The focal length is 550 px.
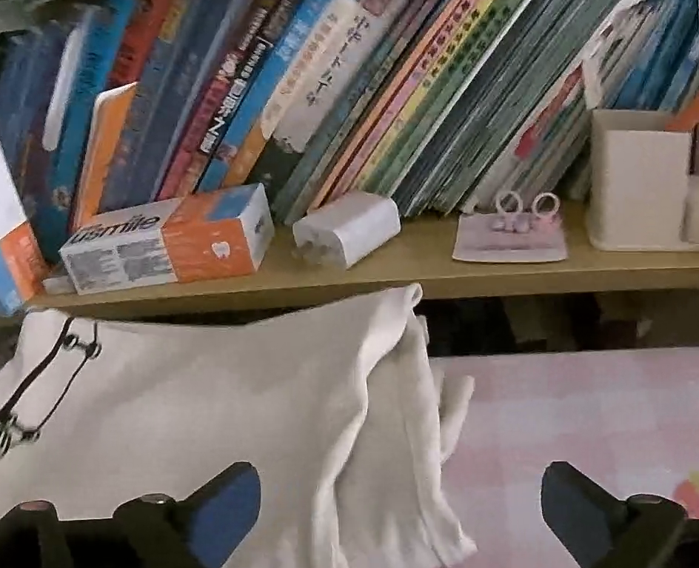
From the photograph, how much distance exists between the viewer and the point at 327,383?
0.226 meters

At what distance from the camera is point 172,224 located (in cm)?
33.4

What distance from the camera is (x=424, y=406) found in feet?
0.689

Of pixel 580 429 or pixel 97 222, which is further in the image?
pixel 97 222

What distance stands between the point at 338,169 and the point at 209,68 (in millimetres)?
107

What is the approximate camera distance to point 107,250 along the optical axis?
13.59 inches

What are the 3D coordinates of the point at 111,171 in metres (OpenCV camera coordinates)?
(-0.176, -0.086, 0.377)

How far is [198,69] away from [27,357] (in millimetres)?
202

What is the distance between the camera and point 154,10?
1.038 ft

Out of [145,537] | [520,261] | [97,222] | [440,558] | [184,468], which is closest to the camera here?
[145,537]

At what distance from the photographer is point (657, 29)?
0.267 m

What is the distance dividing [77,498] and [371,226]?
8.64 inches

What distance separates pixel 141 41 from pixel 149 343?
20.1 cm

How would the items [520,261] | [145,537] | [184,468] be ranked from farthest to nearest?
[520,261] > [184,468] > [145,537]

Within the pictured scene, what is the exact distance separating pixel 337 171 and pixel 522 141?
4.65 inches

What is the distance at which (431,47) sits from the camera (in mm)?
307

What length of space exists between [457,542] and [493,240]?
0.199 meters

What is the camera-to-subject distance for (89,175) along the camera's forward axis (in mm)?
373

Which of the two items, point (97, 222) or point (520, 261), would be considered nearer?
point (520, 261)

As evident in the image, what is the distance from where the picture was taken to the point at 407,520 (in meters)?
0.172

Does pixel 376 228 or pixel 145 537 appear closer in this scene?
pixel 145 537

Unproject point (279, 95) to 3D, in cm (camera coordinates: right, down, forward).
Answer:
(-4.6, -12.0, 33.6)

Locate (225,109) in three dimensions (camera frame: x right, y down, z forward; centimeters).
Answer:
(-8.1, -11.3, 33.8)
